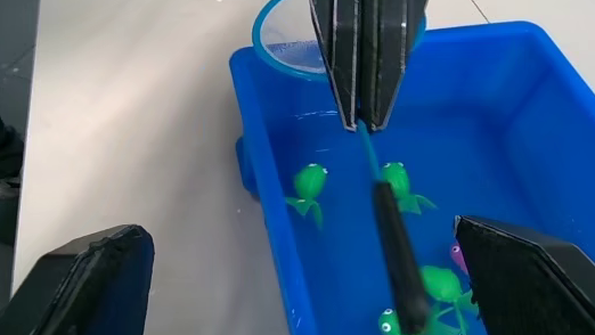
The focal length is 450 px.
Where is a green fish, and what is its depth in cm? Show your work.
Position in the image: (309, 180)
Opposite edges: (303, 216), (309, 164)
Apparent size = sqrt((309 - 303)^2 + (216 - 164)^2) = 52 px
Real size ≈ 3.1 cm
Depth = focal length * real size / apparent size = 450 * 3.1 / 52 = 26.8 cm
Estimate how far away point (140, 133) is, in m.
0.31
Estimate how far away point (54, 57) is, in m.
0.35
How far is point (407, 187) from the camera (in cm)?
27.3
